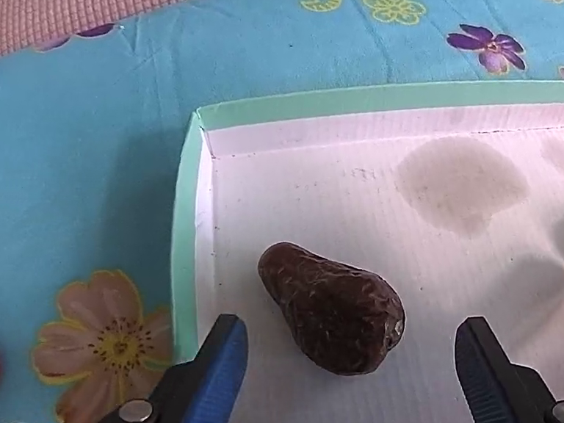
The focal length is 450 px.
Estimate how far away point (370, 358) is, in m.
0.129
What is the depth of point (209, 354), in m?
0.098
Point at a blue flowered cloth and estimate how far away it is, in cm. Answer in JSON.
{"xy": [10, 199], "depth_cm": 17.7}
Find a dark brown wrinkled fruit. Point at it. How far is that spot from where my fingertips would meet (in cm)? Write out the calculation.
Where the fingertips would meet: at (346, 322), depth ≈ 13.1 cm
Dark brown wrinkled fruit: at (345, 315), depth ≈ 13.0 cm
Forward = object depth - fingertip depth = 13.0 - 13.1 = -0.1 cm
Right of the fingertips ≈ 0.0 cm
Down from the fingertips ≈ -0.2 cm
Total distance = √(forward² + right² + down²) = √((-0.1)² + 0.0² + (-0.2)²) = 0.2 cm
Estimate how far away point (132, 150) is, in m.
0.196
